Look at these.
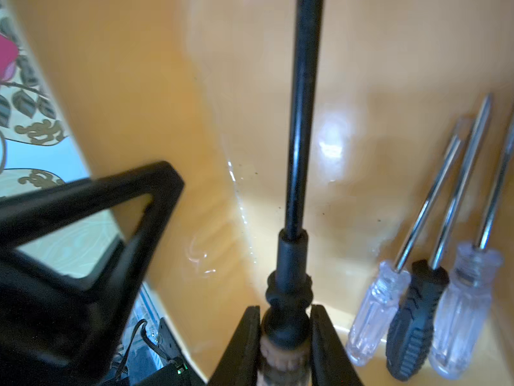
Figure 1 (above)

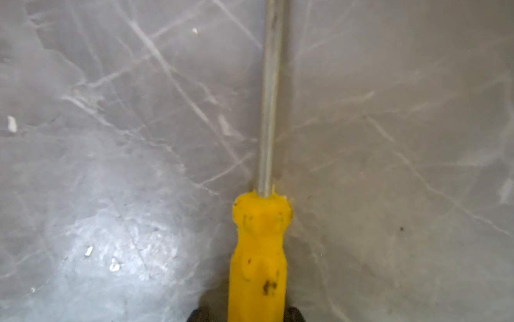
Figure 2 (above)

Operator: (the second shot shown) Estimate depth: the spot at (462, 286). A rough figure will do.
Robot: 94mm
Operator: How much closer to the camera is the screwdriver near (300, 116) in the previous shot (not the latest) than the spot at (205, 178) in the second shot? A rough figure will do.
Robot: 24mm
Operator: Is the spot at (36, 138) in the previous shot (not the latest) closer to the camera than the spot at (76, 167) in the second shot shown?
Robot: No
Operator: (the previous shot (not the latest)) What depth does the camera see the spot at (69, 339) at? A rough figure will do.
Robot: 88mm
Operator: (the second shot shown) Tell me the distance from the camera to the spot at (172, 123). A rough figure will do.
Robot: 76mm
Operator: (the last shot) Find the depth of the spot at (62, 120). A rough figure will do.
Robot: 74mm
